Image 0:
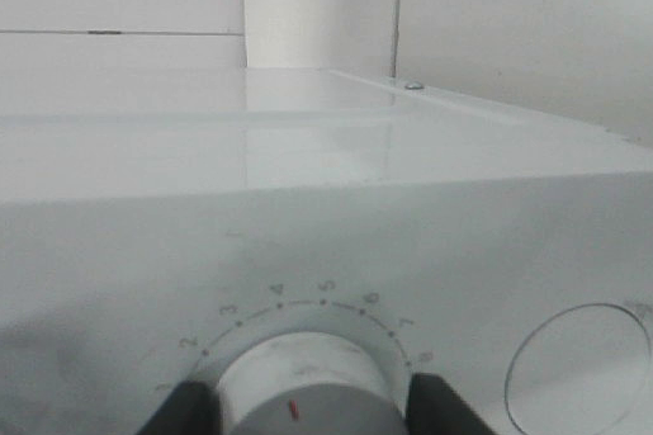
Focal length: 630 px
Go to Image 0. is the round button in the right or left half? right
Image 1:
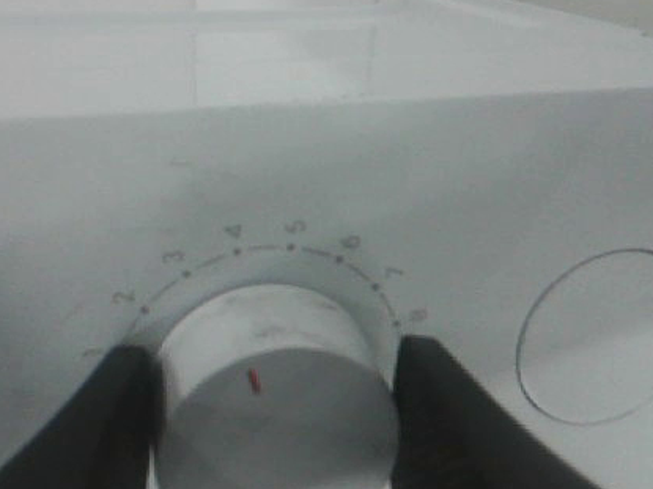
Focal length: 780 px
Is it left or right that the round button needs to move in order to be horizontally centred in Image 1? left
